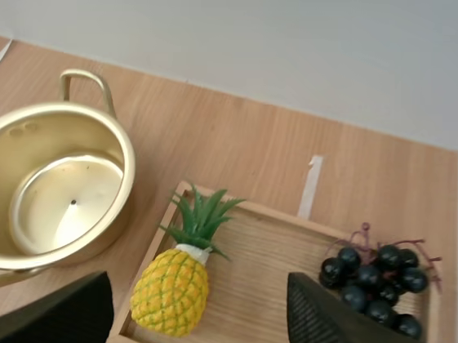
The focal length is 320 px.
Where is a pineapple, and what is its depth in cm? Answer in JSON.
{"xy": [171, 291], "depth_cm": 23.8}
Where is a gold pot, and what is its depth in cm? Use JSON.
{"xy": [55, 162], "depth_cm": 34.5}
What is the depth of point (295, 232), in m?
0.316
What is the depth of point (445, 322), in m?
0.289
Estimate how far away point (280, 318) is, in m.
0.283
